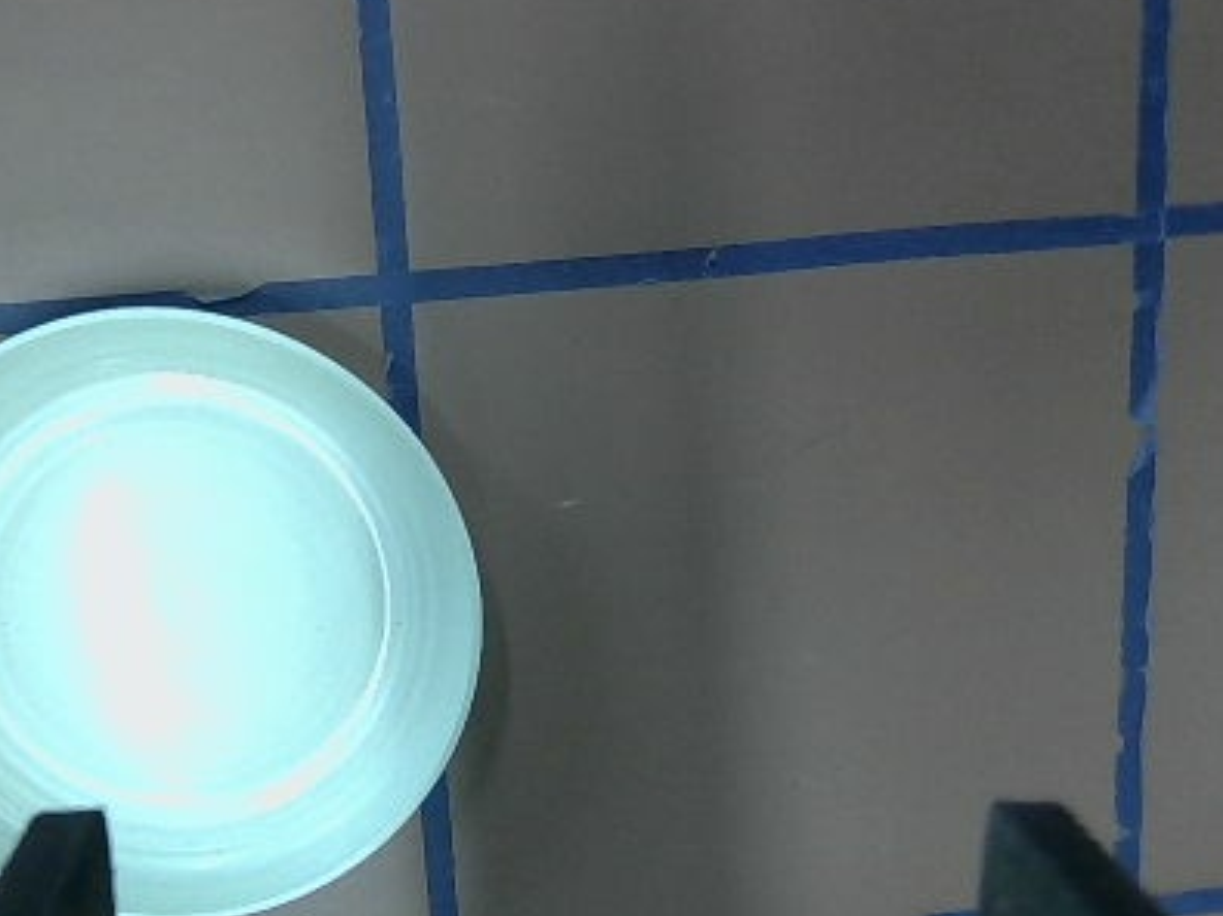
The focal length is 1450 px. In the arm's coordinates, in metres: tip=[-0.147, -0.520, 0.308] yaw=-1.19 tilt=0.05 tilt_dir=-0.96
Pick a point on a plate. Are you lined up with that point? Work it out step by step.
Plate: at (165, 608)
Where the gripper would land: (446, 428)
Offset right in the picture ≈ -0.092 m
Offset up in the picture ≈ -0.056 m
Picture right, in the arm's axes = (cos(yaw), sin(yaw)) = (cos(-1.19), sin(-1.19)) = (0.372, -0.928)
Picture up, in the arm's axes = (-sin(yaw), cos(yaw)) = (0.928, 0.372)
Move = offset right × picture right + offset up × picture up = -0.092 × (0.372, -0.928) + (-0.056) × (0.928, 0.372) = (-0.086, 0.065) m
Goal = tip + move = (-0.147, -0.520) + (-0.086, 0.065) = (-0.233, -0.455) m
Distance to move = √((-0.086)² + 0.065²) = 0.108 m
Lined up (within 0.02 m)? 0.108 ≥ 0.02, so no
